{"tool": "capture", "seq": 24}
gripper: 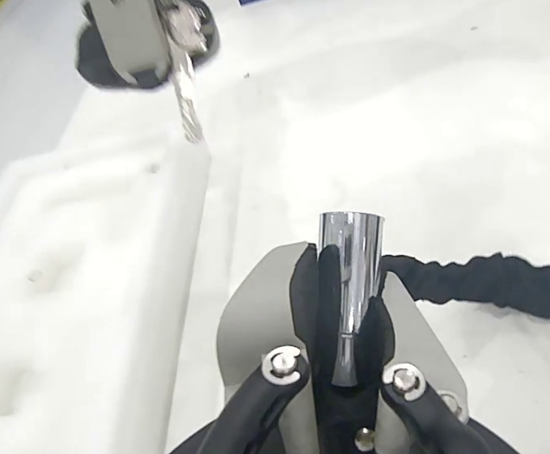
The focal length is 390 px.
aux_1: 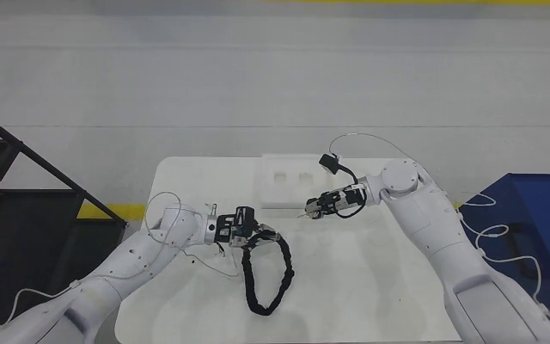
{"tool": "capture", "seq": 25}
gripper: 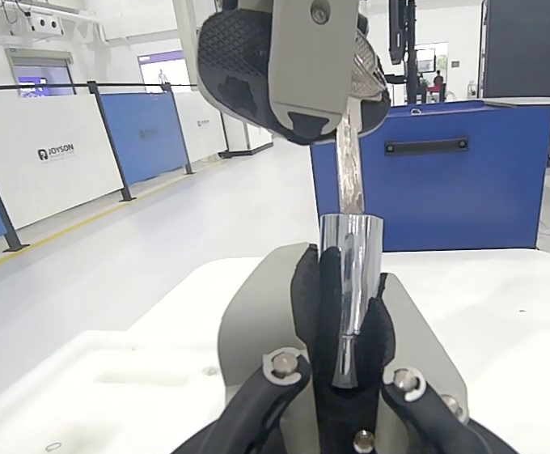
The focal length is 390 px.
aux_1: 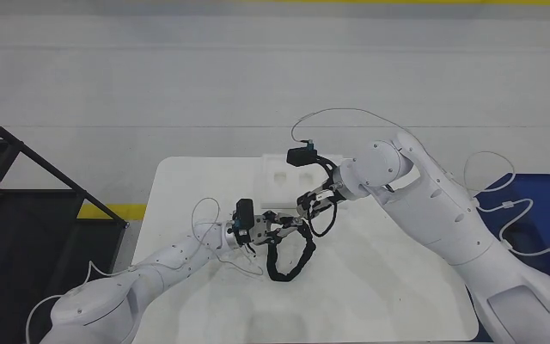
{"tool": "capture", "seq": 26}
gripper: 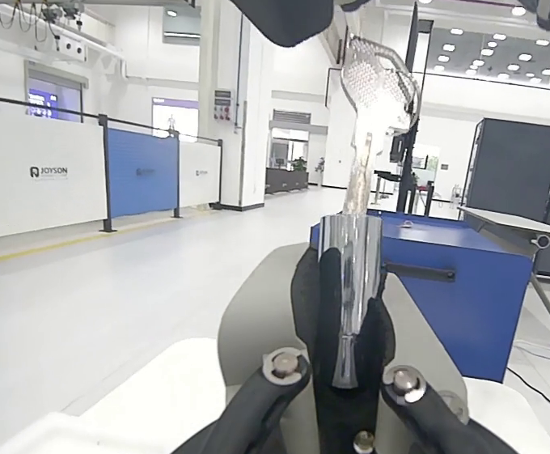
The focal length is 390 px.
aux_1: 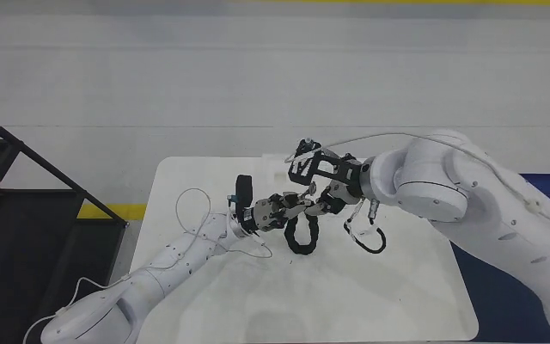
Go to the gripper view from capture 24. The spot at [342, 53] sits 17.9 inches from the camera.
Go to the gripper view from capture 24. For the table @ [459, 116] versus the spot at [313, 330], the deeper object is the table @ [459, 116].
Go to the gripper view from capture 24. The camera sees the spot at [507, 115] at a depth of 12.2 inches.
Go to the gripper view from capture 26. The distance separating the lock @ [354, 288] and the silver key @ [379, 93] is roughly 2.7 inches.
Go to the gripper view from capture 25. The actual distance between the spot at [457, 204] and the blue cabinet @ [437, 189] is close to 1.8 inches.
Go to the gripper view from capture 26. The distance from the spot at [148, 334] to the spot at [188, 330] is 7.7 inches.
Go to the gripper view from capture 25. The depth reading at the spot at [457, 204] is 26.1 inches.
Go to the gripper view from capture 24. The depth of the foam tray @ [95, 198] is 14.4 inches.
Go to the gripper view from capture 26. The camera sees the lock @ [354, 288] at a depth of 4.2 inches.
